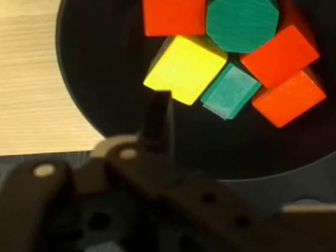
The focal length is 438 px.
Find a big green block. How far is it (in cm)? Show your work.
Position in the image: (243, 19)
Edges: (207, 5), (278, 10)
Size in pixels = sqrt((278 - 207)^2 + (10 - 5)^2) = 71 px
Real size ≈ 3.6 cm
Depth = focal length * real size / size in pixels = 438 * 3.6 / 71 = 22.2 cm
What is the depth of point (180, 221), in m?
0.09
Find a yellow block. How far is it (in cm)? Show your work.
Position in the image: (186, 67)
Edges: (159, 51), (211, 82)
Size in pixels = sqrt((211 - 159)^2 + (82 - 51)^2) = 61 px
Real size ≈ 3.5 cm
Depth = focal length * real size / size in pixels = 438 * 3.5 / 61 = 25.1 cm
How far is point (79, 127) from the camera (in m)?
0.33
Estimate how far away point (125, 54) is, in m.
0.25
